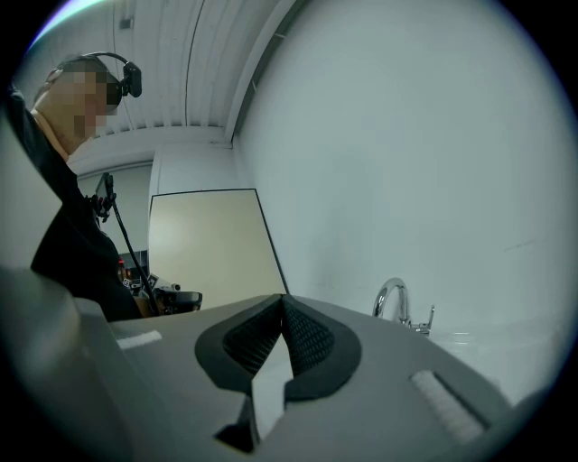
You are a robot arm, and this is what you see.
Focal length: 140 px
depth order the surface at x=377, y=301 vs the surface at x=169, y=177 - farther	surface at x=169, y=177
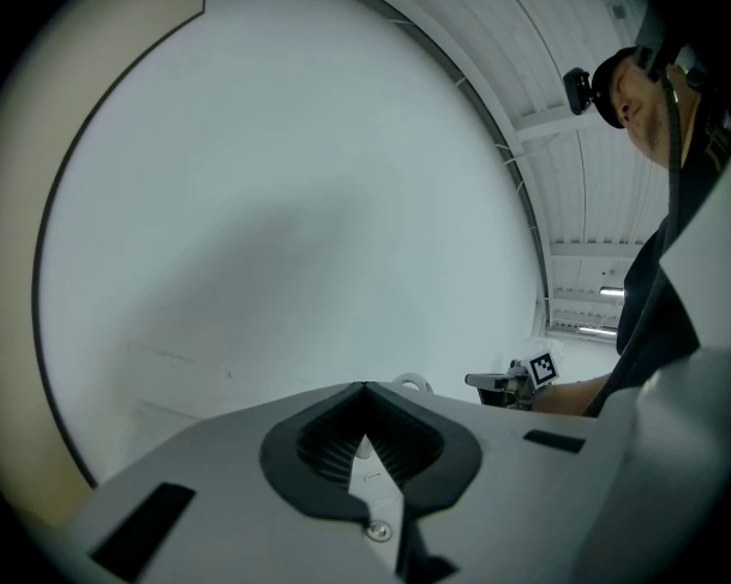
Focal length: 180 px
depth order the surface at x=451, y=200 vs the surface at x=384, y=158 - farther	surface at x=451, y=200
